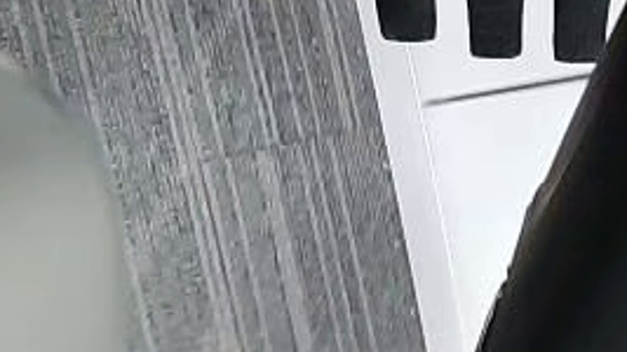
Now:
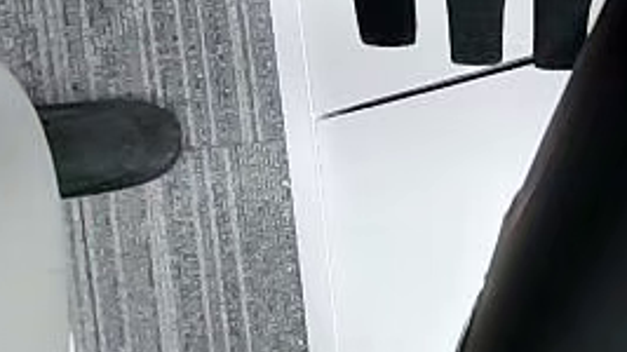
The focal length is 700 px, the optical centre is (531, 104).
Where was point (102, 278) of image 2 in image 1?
[234, 268]
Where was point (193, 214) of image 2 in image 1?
[308, 201]
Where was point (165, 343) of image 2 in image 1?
[296, 324]
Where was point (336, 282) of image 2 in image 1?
[459, 256]
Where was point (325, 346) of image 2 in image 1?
[442, 312]
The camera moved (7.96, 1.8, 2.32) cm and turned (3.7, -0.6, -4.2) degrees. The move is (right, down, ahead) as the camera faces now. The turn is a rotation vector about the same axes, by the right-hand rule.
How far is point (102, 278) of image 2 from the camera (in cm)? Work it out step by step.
Match in image 1: (234, 268)
Lens distortion: small
With the camera's turn undone = (234, 268) rotated by (-3.7, 0.6, 4.2) degrees = (225, 293)
Parallax in x = 225 - 102 = 123 px
Pixels from centre = 225 - 531 = -306 px
Depth = (focal length * move right - pixels from centre * move ahead) / parallax = (700 * 7.96 - (-306) * 2.32) / 123 = (5572 - (-709.92)) / 123 = 6281.92 / 123 = 51.1 cm
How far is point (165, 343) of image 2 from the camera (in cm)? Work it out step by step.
Match in image 1: (296, 324)
Lens distortion: small
With the camera's turn undone = (296, 324) rotated by (-3.7, 0.6, 4.2) degrees = (282, 356)
Parallax in x = 282 - 165 = 117 px
Pixels from centre = 282 - 531 = -249 px
Depth = (focal length * move right - pixels from centre * move ahead) / parallax = (700 * 7.96 - (-249) * 2.32) / 117 = (5572 - (-577.68)) / 117 = 6149.68 / 117 = 52.6 cm
